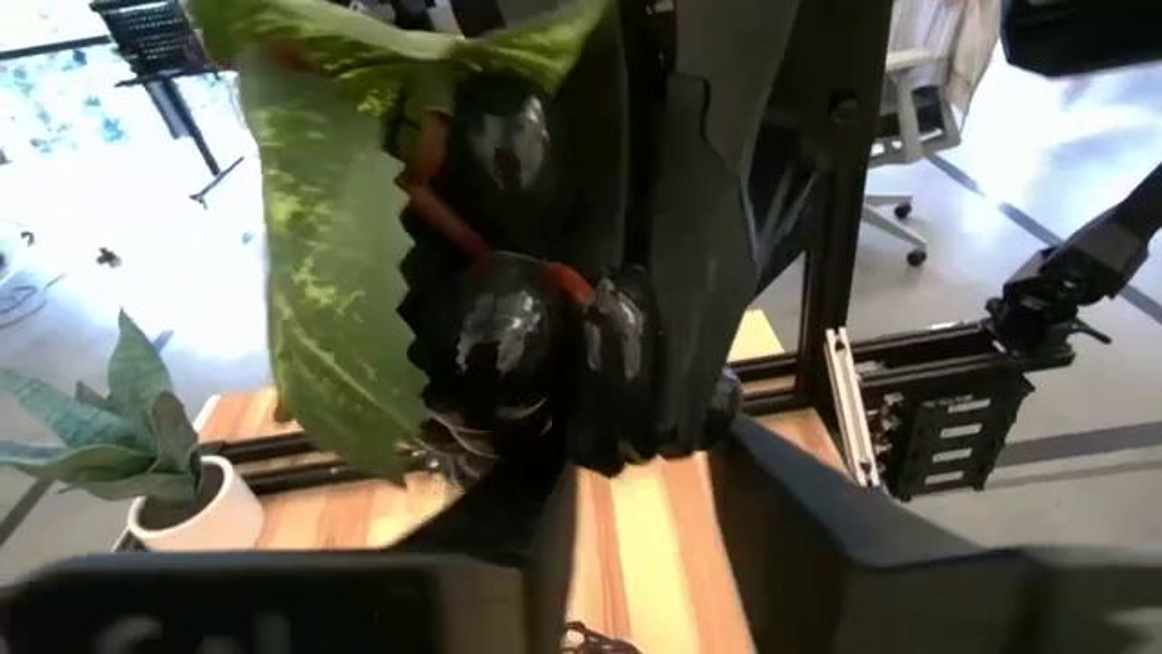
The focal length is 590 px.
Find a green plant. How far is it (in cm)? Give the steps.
Location: (122, 456)
Opposite edges: (24, 406), (182, 406)
Size in pixels = 182 - 24 = 158 px
Physical size ≈ 12.0 cm
Depth = focal length × physical size / size in pixels = 590 × 12.0 / 158 = 44.8 cm
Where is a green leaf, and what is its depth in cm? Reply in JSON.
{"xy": [82, 424], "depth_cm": 48.7}
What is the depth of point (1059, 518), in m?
1.34
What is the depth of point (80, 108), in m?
4.10
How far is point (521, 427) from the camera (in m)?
0.08
